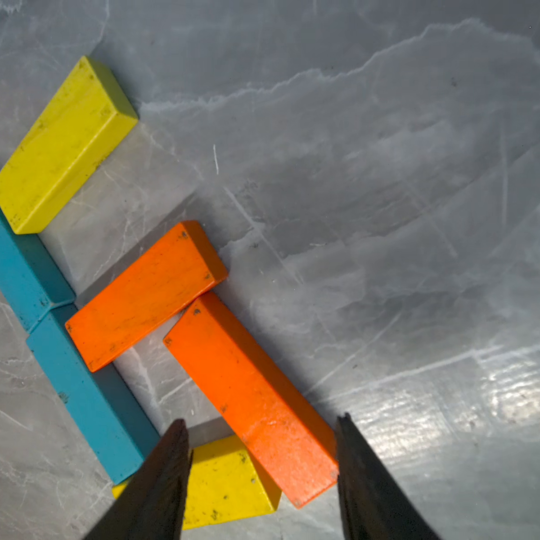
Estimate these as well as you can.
distance, fingertips to the slanted orange bar @ (251,383) (mm): 34
